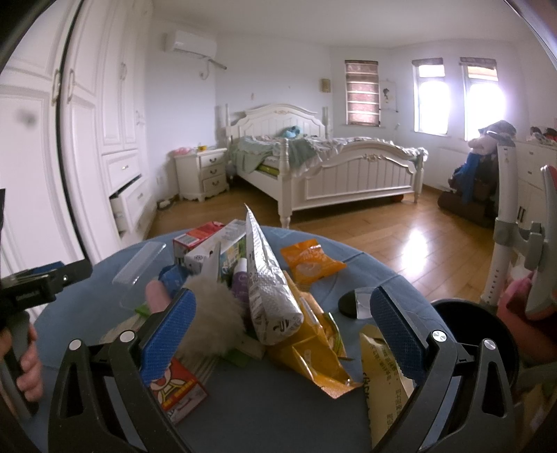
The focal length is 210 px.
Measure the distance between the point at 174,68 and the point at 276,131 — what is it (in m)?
1.97

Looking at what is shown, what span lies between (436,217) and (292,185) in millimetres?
1706

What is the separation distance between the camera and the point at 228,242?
0.848ft

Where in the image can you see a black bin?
(476,334)

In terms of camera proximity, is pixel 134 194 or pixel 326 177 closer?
pixel 134 194

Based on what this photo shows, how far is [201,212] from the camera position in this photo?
2.19 m

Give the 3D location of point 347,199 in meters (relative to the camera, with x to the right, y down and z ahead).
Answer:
(0.619, -0.310, 1.890)

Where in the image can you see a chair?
[522, 237]

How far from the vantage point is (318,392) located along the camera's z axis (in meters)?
0.14

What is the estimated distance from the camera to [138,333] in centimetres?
6.6

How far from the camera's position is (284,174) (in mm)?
1509

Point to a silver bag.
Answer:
(268, 279)

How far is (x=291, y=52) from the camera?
2.85 metres

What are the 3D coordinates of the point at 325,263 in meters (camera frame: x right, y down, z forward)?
(0.060, 0.040, 0.280)

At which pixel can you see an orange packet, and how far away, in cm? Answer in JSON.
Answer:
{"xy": [310, 263], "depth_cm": 28.4}

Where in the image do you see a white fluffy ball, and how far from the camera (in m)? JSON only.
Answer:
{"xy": [211, 328], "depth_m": 0.168}

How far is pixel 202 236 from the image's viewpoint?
0.896ft

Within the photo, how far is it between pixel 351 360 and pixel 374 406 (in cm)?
5.5

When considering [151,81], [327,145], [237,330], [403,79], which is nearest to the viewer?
[237,330]

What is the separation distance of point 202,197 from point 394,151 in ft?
7.49

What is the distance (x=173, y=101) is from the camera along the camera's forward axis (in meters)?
2.17

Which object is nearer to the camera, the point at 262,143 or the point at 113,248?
the point at 113,248
